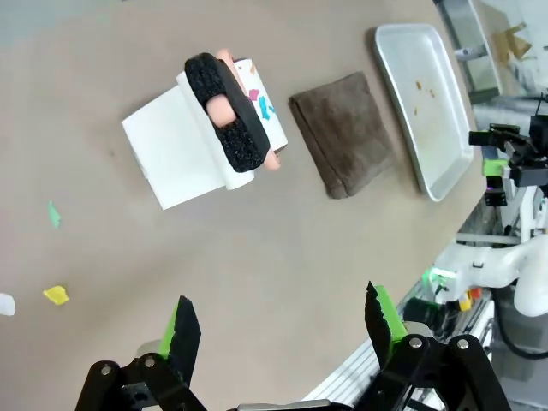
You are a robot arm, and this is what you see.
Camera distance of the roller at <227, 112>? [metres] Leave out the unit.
0.181

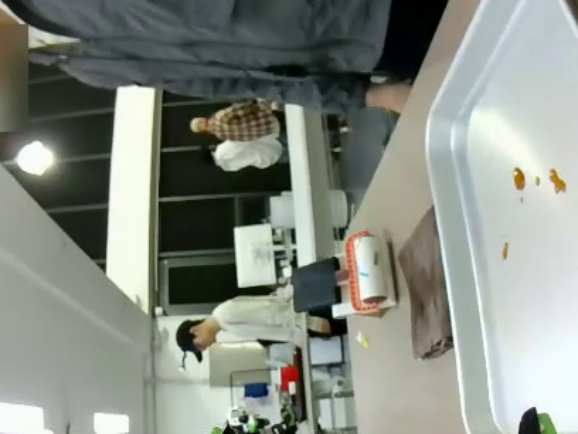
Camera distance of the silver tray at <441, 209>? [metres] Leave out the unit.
0.532

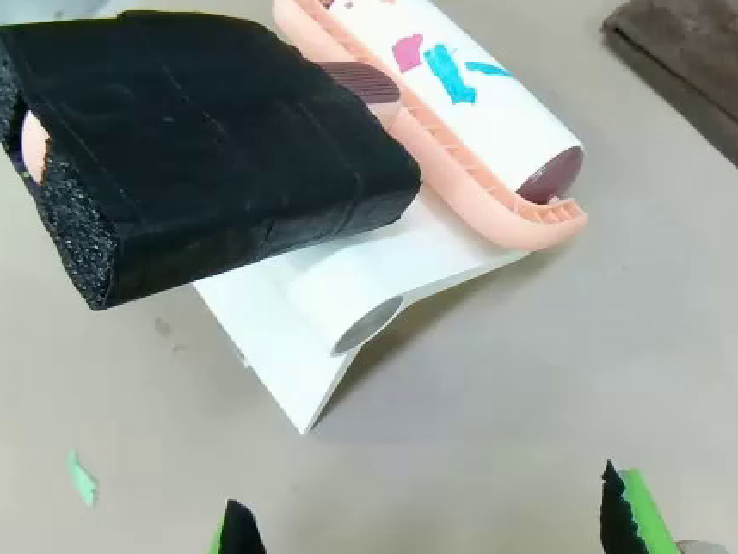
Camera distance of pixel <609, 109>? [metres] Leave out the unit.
0.247

